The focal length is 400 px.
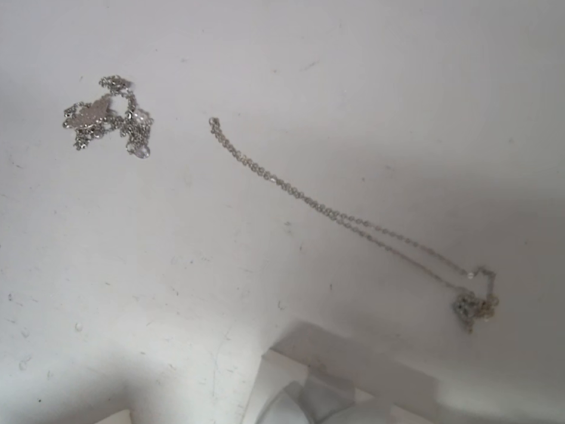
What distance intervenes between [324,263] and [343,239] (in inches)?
0.54

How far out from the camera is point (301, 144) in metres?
0.198

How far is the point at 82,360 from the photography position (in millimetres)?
180

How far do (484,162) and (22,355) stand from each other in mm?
232

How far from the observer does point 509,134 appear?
19.2 cm

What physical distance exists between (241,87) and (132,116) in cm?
5.6

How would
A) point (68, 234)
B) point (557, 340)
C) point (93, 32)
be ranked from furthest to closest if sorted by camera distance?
point (93, 32), point (68, 234), point (557, 340)

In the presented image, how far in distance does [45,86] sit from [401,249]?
19.6 centimetres

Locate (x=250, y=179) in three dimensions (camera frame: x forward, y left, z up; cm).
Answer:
(19.5, 1.6, 1.4)

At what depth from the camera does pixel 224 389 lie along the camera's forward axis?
0.569 ft

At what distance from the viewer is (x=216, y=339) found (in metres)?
0.179

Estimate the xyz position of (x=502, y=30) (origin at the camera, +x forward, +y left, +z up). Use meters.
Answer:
(0.204, -0.102, 0.077)

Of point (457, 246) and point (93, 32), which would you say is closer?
point (457, 246)

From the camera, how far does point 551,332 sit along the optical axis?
0.170 meters

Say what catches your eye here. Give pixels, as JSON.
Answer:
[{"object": "stretched necklace", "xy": [364, 229]}]

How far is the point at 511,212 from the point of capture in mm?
184

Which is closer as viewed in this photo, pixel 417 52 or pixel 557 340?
pixel 557 340

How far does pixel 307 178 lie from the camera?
7.62 inches
